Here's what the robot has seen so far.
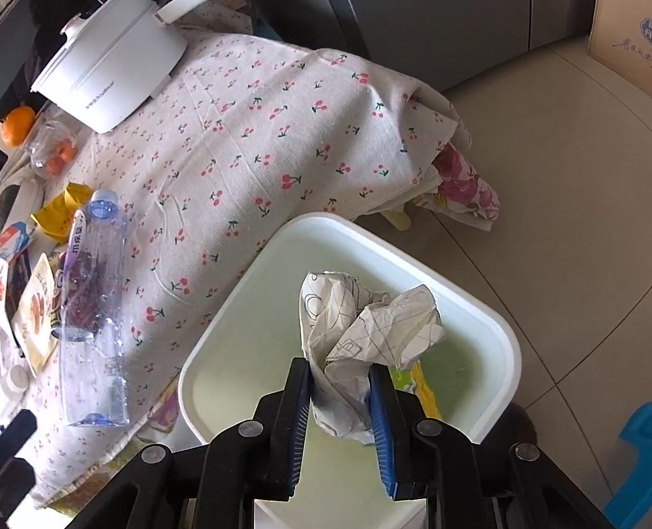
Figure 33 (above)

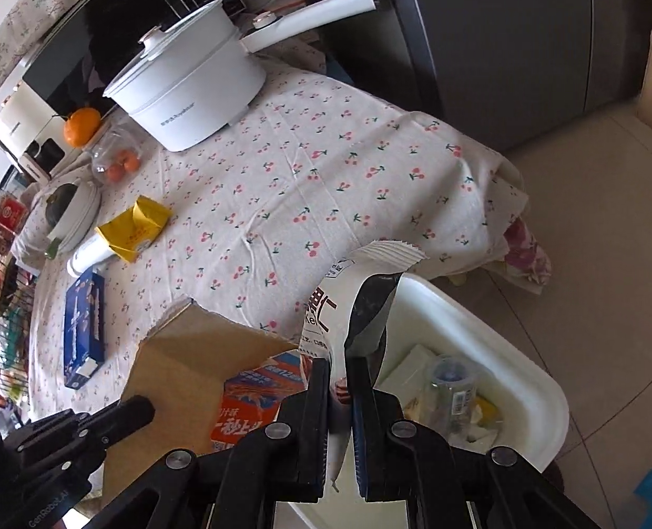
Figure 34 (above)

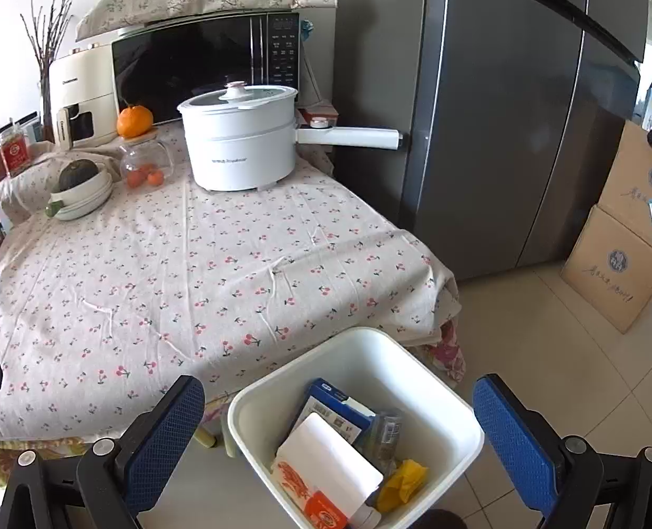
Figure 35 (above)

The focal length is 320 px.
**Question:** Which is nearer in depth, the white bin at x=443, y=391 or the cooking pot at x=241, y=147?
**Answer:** The white bin is nearer.

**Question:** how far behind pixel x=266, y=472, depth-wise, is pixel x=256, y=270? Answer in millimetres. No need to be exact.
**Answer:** Depth difference is 150 mm.

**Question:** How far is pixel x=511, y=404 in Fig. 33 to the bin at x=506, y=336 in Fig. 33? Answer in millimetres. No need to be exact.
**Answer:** It comes to 247 mm.

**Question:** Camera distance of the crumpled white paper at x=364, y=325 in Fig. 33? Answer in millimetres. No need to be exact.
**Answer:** Somewhere near 110 mm.

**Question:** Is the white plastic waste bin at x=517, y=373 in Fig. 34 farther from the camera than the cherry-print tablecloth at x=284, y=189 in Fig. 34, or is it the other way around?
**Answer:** The cherry-print tablecloth is the farther one.

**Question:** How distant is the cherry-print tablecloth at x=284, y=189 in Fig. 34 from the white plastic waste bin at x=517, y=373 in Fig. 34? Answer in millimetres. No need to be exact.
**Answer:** Looks like 275 mm.

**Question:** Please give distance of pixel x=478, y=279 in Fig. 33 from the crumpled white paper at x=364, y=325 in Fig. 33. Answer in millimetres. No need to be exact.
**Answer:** Roughly 401 mm in a straight line.

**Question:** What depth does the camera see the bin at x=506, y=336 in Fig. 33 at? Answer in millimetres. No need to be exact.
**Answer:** Depth: 184 mm.

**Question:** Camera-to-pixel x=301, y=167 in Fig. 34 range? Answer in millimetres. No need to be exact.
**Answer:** 332 mm from the camera.

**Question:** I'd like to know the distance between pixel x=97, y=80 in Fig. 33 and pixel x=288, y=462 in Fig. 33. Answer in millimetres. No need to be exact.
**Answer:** They're about 496 mm apart.

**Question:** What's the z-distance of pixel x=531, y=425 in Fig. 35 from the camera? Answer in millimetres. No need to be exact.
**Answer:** I'd say 67 mm.

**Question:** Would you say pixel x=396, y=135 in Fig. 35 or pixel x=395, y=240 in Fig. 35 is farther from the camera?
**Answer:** Probably pixel x=396, y=135 in Fig. 35.

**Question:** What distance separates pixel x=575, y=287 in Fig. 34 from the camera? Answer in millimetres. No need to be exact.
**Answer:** That's 428 mm.

